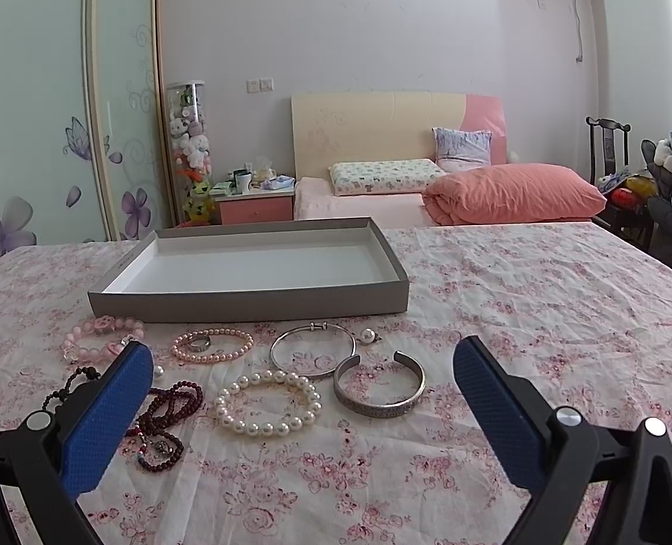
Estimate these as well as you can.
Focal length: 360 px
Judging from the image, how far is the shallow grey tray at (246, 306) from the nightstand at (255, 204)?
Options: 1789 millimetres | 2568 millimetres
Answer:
1789 millimetres
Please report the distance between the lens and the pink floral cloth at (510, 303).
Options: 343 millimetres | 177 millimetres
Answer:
343 millimetres
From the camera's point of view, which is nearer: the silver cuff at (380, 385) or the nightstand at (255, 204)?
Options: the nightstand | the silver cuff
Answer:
the silver cuff
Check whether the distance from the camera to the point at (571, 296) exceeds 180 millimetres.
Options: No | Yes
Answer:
Yes
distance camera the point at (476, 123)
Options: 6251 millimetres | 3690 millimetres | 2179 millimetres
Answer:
2179 millimetres
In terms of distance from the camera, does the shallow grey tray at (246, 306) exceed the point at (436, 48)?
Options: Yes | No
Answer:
No
